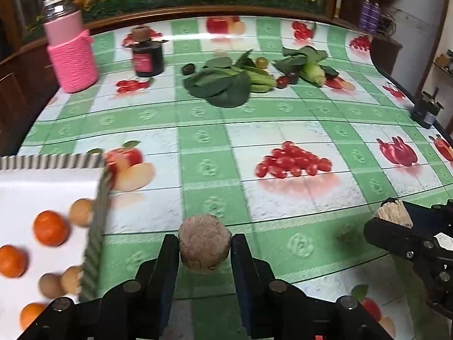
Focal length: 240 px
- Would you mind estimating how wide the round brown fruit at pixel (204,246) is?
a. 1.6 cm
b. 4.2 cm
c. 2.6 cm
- c
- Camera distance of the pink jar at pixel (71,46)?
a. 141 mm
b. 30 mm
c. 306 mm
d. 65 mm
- c
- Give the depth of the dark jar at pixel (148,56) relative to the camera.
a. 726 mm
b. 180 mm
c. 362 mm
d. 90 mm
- c
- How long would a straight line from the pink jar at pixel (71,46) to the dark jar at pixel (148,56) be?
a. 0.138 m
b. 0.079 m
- a
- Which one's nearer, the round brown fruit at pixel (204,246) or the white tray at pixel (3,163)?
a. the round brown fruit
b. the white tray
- a
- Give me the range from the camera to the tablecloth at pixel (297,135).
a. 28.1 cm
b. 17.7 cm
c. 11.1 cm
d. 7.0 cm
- a
